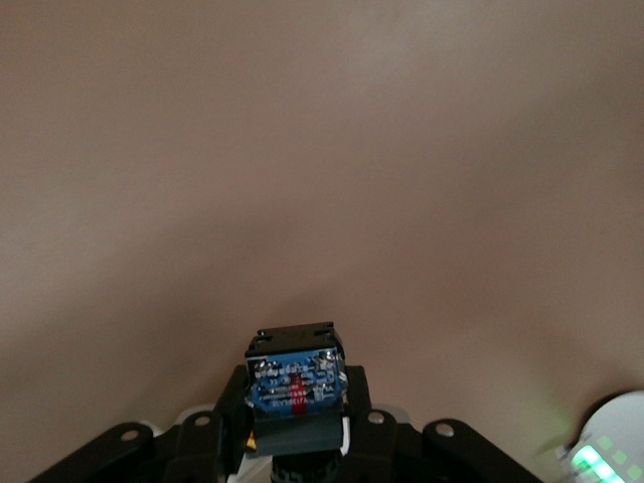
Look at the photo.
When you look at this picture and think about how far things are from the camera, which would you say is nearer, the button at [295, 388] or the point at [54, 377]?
the button at [295, 388]
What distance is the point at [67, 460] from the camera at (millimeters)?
97 millimeters
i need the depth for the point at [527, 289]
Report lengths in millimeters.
525 millimeters
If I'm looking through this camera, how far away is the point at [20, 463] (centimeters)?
52.8 centimeters
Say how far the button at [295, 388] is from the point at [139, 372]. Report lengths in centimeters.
45.4 centimeters
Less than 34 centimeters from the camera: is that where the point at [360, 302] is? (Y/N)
N
